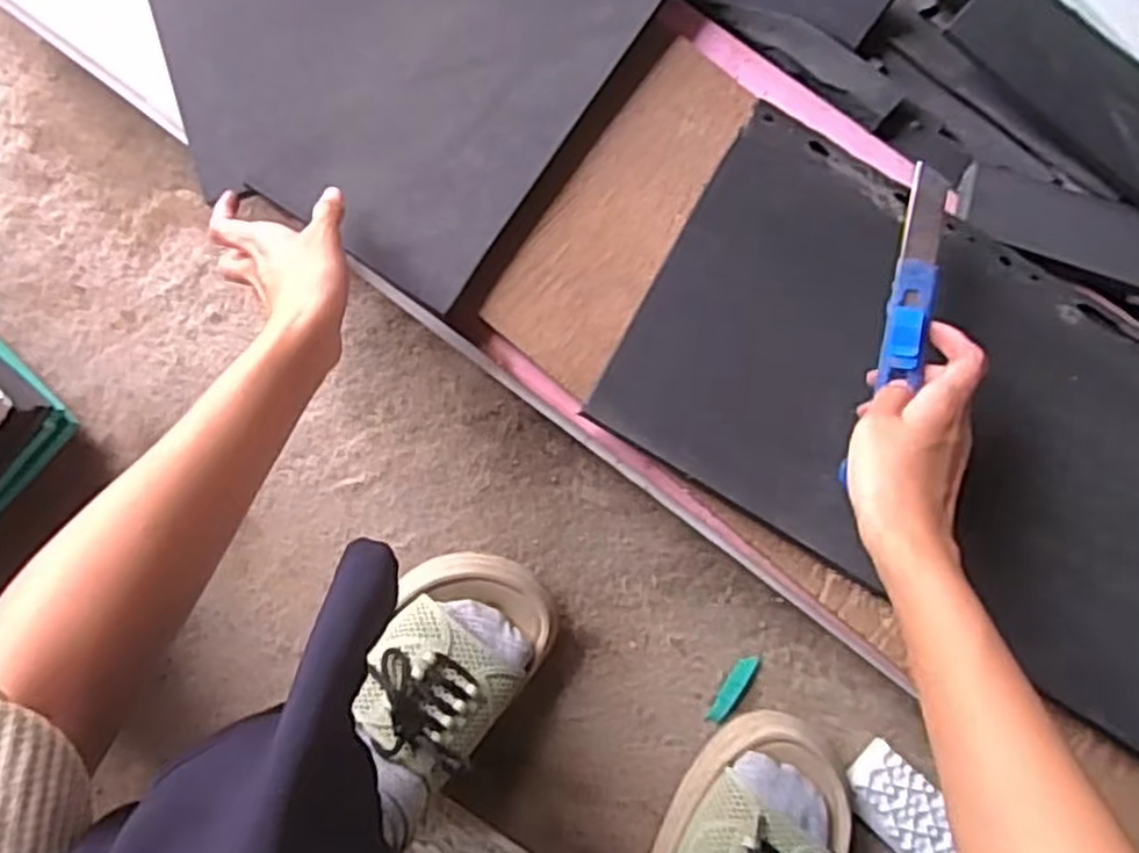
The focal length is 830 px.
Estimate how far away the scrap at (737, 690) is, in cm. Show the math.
Endpoints: (753, 655), (713, 725)
Real size ~ 5.4 cm
Size in pixels = sqrt((753 - 713)**2 + (725 - 655)**2) = 81 px
Depth = focal length * real size / size in pixels = 830 * 5.4 / 81 = 55.3 cm
